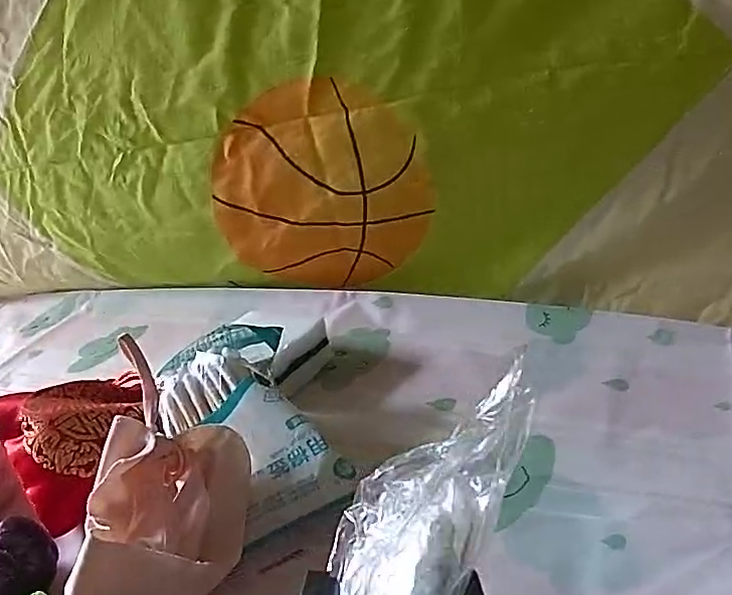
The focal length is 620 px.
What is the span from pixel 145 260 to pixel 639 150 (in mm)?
352

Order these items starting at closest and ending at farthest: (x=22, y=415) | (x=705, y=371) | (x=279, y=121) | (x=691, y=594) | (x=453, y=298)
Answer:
(x=691, y=594) < (x=22, y=415) < (x=705, y=371) < (x=279, y=121) < (x=453, y=298)

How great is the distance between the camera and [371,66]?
0.323 m

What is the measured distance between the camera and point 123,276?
48.3 cm

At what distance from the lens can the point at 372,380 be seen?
32.8 centimetres

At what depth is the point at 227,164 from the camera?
0.383m

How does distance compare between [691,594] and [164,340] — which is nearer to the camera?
[691,594]

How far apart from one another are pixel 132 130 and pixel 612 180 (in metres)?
0.305

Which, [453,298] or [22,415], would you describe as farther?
[453,298]

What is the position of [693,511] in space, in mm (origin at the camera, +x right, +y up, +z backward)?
(128, -78, -206)

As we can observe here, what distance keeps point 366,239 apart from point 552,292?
0.397ft

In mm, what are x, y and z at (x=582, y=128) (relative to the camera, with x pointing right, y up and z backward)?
(114, 95, -311)

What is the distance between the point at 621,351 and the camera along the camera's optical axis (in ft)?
1.050

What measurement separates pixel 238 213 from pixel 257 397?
18.2 cm

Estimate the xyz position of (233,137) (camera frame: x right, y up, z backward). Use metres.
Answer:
(-0.081, 0.103, -0.373)

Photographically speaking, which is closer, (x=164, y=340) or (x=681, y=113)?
(x=681, y=113)

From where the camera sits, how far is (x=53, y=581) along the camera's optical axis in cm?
20.9

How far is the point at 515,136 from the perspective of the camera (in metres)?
0.324

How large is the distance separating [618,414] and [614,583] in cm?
10.5

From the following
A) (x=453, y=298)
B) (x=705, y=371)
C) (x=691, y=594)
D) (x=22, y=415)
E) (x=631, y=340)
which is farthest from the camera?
(x=453, y=298)

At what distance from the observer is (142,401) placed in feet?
0.922

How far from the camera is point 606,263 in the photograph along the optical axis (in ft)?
1.162

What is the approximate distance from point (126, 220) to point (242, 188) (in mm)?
111
